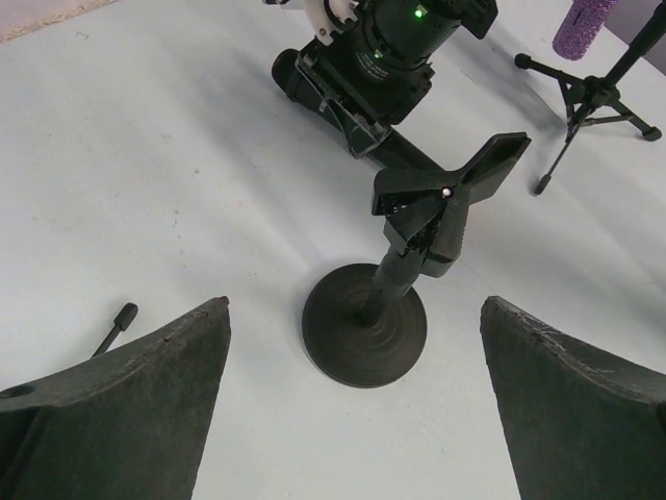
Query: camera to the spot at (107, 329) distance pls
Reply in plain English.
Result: From the lens, the spot at (107, 329) is about 37.8 cm away.
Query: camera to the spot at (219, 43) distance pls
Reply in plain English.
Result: From the lens, the spot at (219, 43) is about 51.9 cm away.
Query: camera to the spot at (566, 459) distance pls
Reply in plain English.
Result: From the lens, the spot at (566, 459) is about 8.4 cm away.
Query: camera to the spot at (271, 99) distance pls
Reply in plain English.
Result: From the lens, the spot at (271, 99) is about 49.2 cm away.
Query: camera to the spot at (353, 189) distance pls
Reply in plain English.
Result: From the lens, the spot at (353, 189) is about 45.6 cm away.
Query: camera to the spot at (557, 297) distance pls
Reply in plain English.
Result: From the lens, the spot at (557, 297) is about 42.7 cm away.
